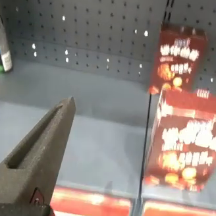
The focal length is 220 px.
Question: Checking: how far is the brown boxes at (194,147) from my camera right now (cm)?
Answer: 24.9 cm.

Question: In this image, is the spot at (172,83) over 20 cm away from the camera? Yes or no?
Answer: Yes.

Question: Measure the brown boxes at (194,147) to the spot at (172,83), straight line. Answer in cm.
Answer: 25.2 cm.

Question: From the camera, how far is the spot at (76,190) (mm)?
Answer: 320 mm.

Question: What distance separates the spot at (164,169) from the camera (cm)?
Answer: 29.0 cm.

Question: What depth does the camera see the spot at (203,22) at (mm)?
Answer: 429 mm.

